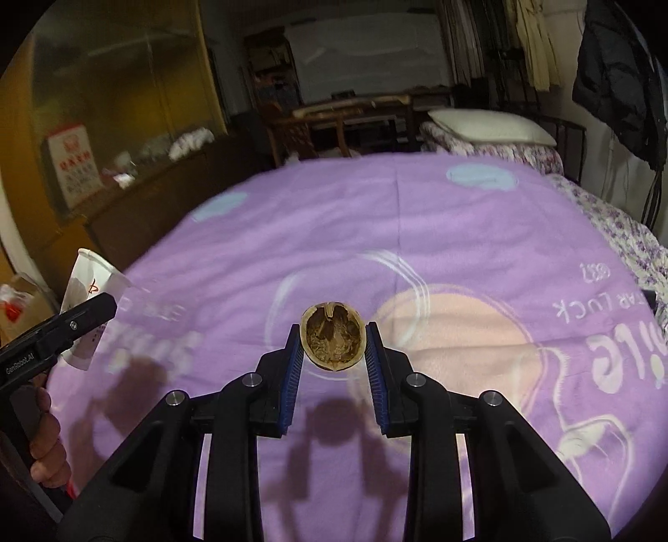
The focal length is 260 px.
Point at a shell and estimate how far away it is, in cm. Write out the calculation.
Pixel: (333, 341)
Edge pixels: (329, 301), (337, 371)
Apparent size = sqrt((337 - 329)^2 + (371 - 301)^2) = 70 px
True size: about 3.3 cm
Distance from the camera = focal length * true size / apparent size = 260 * 3.3 / 70 = 12.3 cm
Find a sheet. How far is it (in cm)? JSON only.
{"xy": [418, 225], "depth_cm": 32.5}
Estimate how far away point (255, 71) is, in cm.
253.2
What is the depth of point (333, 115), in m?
0.965
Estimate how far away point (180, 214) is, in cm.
67.7
